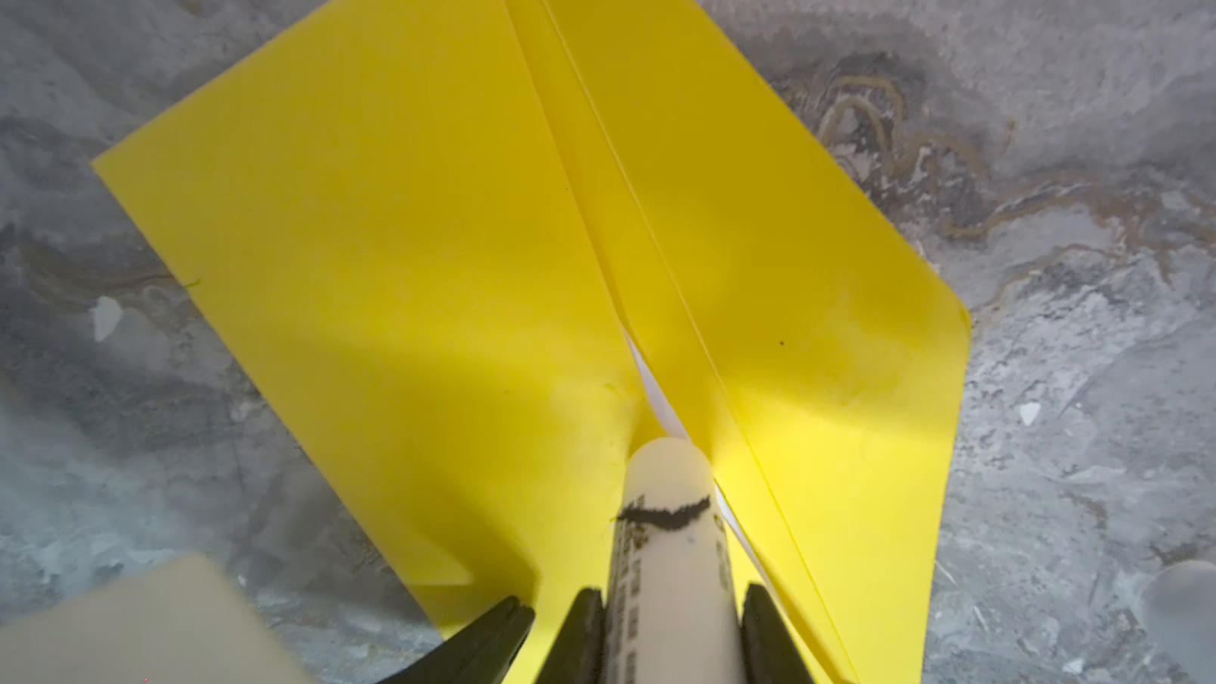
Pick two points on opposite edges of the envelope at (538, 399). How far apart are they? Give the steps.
True size ≈ 15.6 cm
Edges: (364, 529), (845, 172)
Apparent size = √((845 − 364)² + (529 − 172)²) = 599 px
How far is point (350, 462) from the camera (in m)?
0.138
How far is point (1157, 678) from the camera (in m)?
0.157
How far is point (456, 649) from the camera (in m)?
0.124
